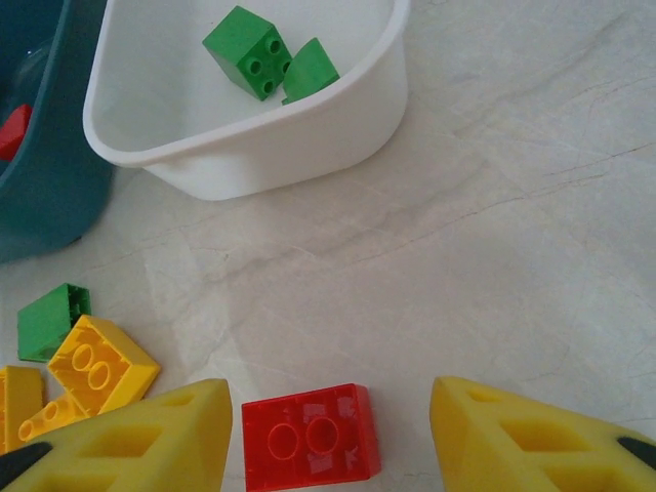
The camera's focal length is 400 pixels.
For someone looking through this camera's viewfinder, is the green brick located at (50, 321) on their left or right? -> Left
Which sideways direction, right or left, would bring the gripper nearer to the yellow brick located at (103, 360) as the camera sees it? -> Left
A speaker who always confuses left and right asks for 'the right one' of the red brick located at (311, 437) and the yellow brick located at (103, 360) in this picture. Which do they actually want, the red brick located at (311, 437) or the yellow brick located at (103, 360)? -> The yellow brick
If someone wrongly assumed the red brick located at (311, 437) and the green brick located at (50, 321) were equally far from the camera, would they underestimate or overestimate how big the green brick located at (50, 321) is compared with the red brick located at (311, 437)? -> Underestimate
